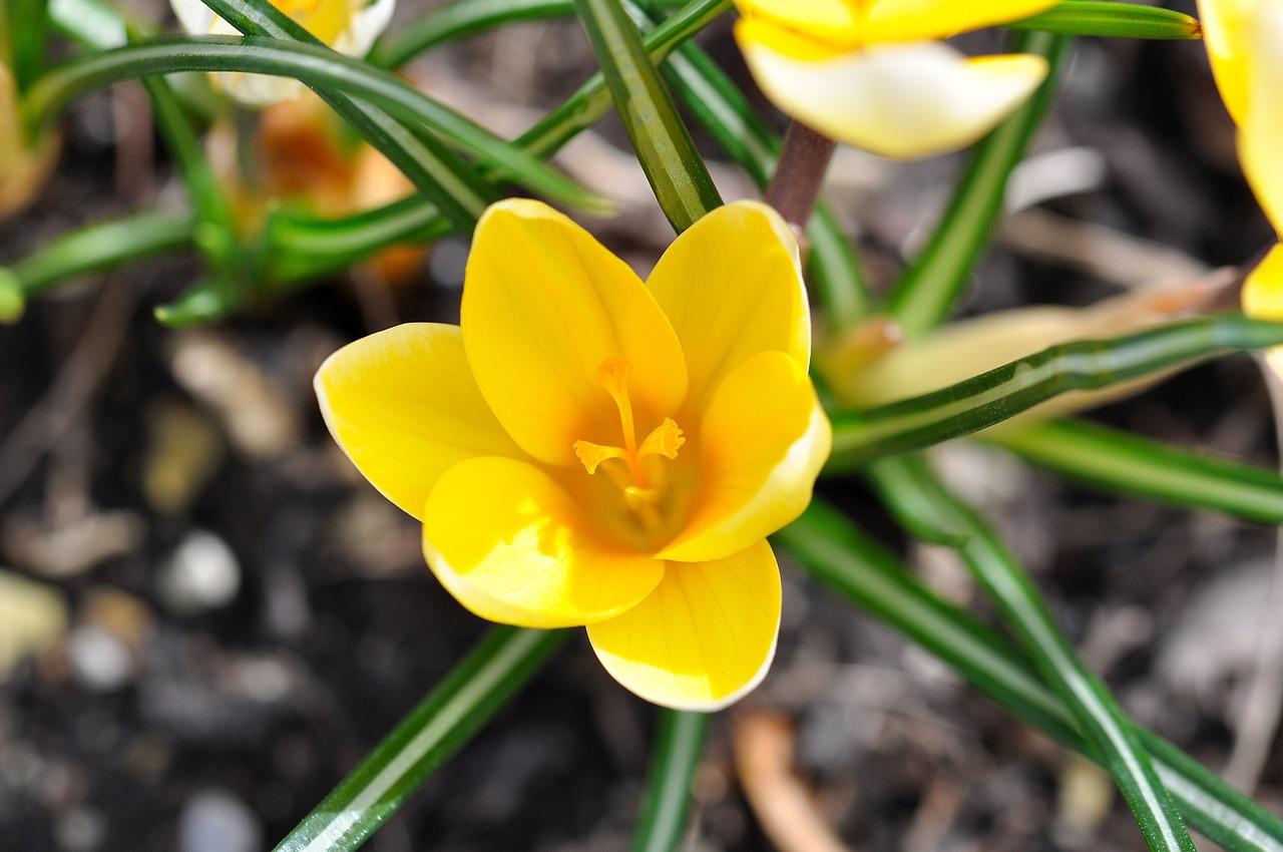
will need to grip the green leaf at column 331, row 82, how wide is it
0.4 cm or so.
